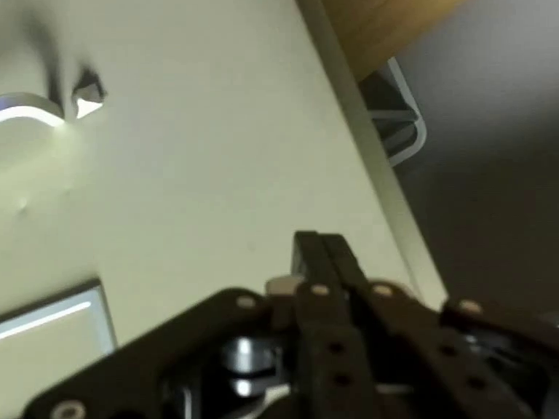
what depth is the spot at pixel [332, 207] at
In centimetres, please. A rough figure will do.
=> 23 centimetres.
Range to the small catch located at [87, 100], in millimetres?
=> 255 millimetres.
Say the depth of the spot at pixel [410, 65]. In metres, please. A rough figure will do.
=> 1.26 metres.
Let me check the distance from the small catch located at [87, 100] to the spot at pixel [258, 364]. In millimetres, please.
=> 183 millimetres.
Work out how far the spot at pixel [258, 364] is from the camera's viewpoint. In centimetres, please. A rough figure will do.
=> 12 centimetres.
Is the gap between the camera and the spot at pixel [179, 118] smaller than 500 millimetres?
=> Yes.
